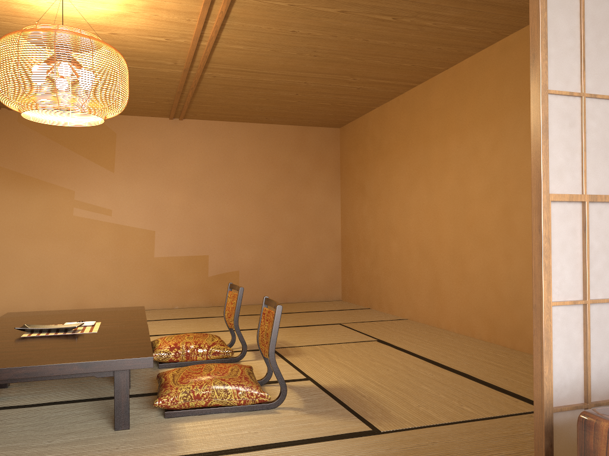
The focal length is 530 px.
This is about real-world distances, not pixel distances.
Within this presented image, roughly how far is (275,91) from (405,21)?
2117mm

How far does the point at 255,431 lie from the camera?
244cm

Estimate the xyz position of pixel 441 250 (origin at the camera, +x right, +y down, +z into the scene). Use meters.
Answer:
(1.34, 0.12, 5.15)

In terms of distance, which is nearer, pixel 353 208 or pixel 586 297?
pixel 586 297

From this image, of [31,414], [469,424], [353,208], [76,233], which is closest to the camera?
[469,424]

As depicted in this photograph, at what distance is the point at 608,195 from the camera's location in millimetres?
1517

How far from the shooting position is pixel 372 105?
250 inches

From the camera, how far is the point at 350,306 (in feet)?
22.7

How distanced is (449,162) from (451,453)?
3.34m

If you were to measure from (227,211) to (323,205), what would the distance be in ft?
4.53

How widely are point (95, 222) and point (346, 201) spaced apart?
333 centimetres

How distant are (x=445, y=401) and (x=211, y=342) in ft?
5.67

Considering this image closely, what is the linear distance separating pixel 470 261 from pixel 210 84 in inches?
123

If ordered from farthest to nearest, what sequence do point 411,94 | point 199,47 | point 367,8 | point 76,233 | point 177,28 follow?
point 76,233 → point 411,94 → point 199,47 → point 177,28 → point 367,8

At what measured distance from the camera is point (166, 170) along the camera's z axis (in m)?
6.89

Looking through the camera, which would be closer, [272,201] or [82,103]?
[82,103]

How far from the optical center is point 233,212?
716cm

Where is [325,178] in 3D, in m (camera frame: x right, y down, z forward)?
(0.30, -0.86, 7.57)

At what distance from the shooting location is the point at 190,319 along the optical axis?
19.4 feet

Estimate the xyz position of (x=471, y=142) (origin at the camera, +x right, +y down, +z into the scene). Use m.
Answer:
(1.48, -0.86, 4.68)

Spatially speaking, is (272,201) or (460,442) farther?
(272,201)

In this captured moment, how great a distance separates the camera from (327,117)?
698 centimetres

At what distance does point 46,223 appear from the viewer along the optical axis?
21.2 feet
